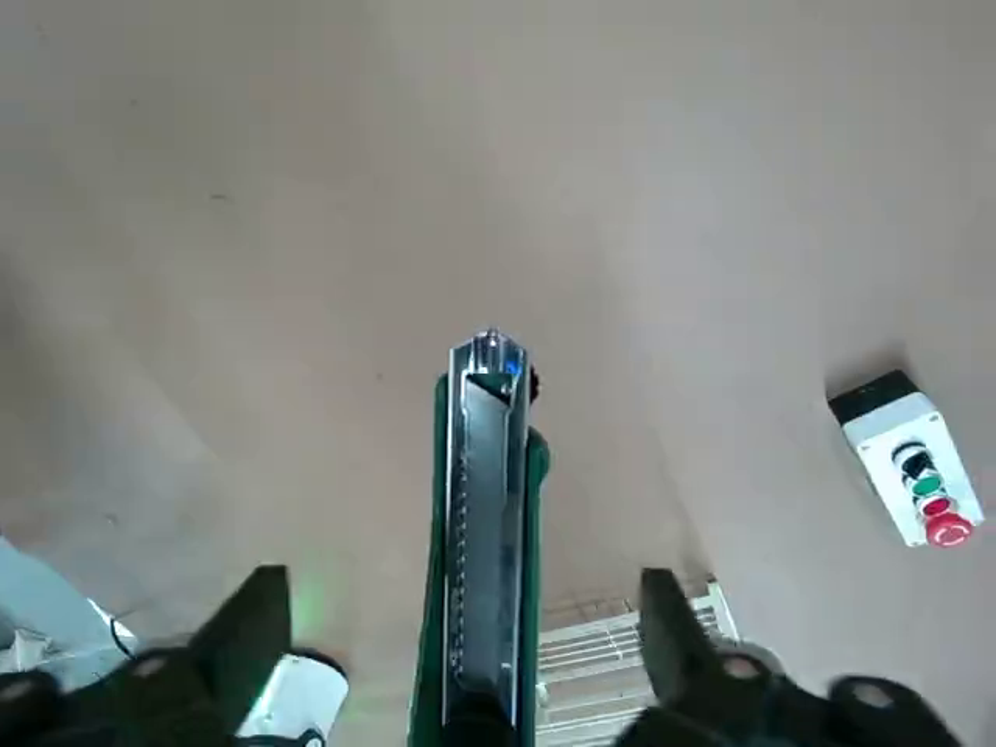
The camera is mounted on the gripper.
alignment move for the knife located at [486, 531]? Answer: 0.4 cm to the right, 0.7 cm up
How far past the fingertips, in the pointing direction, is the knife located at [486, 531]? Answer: ~1.4 cm
